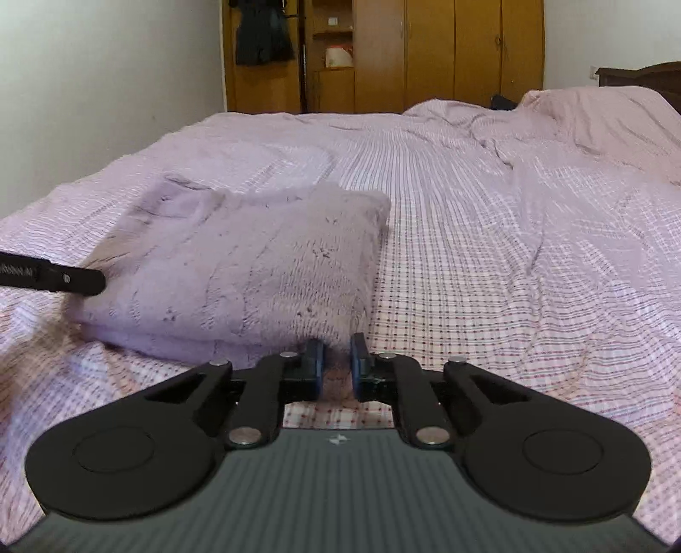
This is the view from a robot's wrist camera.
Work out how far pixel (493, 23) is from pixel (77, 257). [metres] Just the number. 2.99
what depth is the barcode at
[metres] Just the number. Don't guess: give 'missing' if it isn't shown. missing
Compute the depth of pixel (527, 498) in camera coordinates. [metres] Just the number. 0.04
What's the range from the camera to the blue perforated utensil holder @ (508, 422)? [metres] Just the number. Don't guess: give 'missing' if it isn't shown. missing
